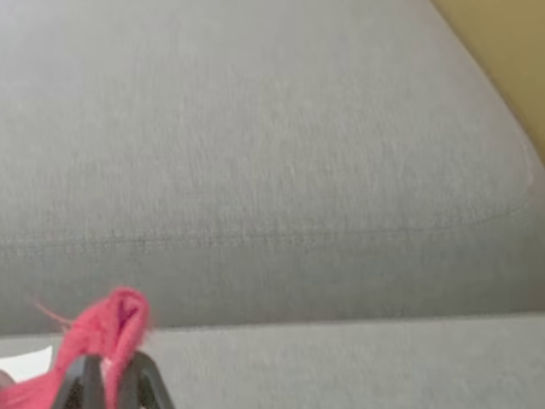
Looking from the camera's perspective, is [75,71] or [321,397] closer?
[321,397]

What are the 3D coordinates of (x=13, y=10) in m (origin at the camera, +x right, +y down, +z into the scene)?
(-0.259, -0.200, 0.602)

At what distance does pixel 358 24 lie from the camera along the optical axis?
556mm

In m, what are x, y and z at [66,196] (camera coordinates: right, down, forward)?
(-0.131, -0.009, 0.376)

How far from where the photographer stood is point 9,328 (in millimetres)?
358

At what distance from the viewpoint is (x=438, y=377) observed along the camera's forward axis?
0.252 metres

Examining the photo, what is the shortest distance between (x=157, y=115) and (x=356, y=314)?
0.190 meters

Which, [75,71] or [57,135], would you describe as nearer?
[57,135]

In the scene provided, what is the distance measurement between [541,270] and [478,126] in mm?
103

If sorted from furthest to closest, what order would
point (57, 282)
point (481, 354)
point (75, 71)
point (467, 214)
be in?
point (75, 71) > point (467, 214) > point (57, 282) > point (481, 354)

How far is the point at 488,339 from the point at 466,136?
0.187 m

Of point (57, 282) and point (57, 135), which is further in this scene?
point (57, 135)

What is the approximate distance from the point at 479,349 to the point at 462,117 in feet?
0.713

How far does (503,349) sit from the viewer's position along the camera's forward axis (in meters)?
0.274

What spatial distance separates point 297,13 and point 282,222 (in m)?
0.254

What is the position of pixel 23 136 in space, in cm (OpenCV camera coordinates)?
(-17.5, -5.2, 41.2)

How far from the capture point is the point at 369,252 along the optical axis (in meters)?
0.380

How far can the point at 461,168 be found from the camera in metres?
0.414

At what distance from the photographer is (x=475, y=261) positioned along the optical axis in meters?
0.394

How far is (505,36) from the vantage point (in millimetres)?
598

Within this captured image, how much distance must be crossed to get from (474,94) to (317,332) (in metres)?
0.267

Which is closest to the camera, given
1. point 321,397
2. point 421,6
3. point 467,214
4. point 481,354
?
point 321,397

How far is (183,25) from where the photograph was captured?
0.541 m
